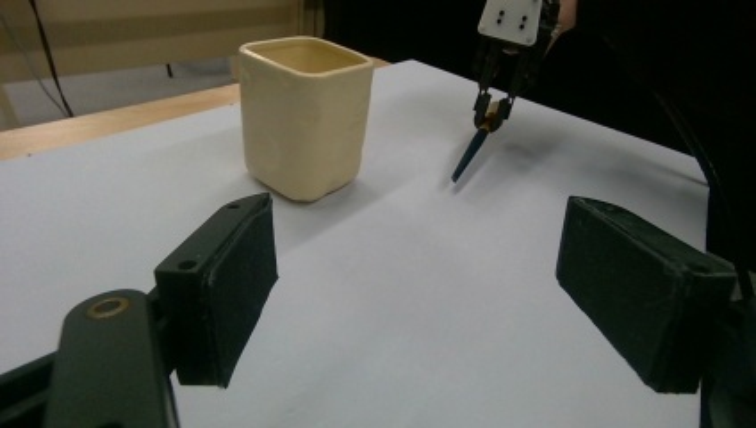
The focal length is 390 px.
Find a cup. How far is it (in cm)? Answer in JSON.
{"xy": [305, 77], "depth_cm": 25.9}
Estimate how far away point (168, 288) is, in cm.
6.6
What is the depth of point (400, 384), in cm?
21.4
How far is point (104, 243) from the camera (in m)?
0.263
